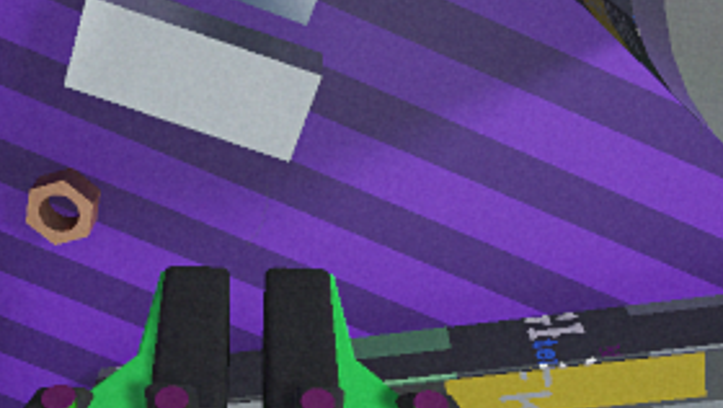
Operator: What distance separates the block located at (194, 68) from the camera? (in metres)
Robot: 0.196 m.
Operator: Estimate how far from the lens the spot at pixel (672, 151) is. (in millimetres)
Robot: 227 mm.
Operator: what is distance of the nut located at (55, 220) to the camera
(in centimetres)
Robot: 22.7 cm.
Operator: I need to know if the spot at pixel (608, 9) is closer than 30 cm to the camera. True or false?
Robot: True.
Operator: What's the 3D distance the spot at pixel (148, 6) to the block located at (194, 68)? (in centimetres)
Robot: 1.8 cm.
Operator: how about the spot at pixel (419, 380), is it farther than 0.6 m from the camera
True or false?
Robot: False.
